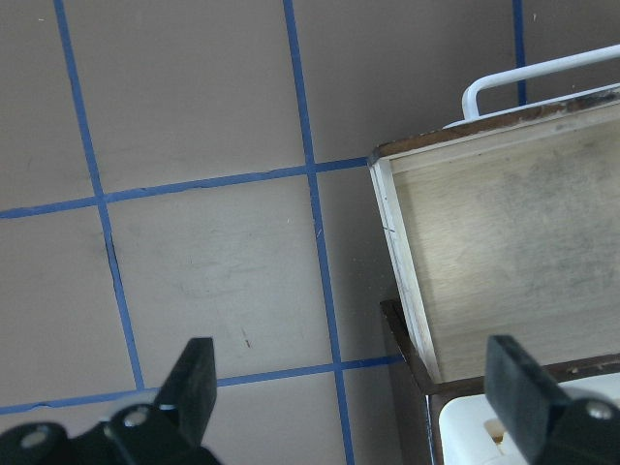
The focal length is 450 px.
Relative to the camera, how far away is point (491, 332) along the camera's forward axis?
15.82 inches

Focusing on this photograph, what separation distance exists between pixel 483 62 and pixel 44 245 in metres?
0.534

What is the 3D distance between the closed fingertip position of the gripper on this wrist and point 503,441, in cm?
18.1

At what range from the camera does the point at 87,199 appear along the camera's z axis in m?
0.510

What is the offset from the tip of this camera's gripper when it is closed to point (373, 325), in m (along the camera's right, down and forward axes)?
(0.054, 0.073, 0.376)

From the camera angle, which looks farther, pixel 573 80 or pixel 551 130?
pixel 573 80

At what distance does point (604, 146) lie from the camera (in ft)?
1.298

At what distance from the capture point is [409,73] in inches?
19.34

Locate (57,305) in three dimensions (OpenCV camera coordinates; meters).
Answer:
(-0.305, 0.087, 0.529)

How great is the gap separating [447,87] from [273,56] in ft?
0.628

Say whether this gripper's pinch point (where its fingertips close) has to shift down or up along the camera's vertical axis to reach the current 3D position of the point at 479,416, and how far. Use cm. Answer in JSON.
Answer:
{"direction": "down", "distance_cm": 8.4}

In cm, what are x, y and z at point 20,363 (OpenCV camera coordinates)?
(-35.6, 15.9, 54.0)

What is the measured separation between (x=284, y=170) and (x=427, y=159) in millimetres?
172

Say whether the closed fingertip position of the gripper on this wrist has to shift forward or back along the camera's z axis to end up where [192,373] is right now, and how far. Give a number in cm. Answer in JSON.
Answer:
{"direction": "back", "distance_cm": 3.8}

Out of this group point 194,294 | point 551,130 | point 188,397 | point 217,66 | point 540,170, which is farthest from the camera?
point 194,294

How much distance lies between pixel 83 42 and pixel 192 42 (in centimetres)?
11.6

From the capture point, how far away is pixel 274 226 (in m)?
0.517

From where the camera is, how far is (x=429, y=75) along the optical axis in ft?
1.614

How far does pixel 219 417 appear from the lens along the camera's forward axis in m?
0.554

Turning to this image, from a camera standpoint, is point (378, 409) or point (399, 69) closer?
point (399, 69)

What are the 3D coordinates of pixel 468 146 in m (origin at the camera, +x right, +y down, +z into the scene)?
(0.132, -0.075, 0.398)

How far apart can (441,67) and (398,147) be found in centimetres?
21.2

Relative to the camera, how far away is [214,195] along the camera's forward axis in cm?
51.1

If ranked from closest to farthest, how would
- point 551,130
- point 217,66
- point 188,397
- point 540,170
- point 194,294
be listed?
1. point 188,397
2. point 551,130
3. point 540,170
4. point 217,66
5. point 194,294

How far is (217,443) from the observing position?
0.559 meters

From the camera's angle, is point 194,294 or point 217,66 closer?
point 217,66

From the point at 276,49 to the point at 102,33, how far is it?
18.7 cm
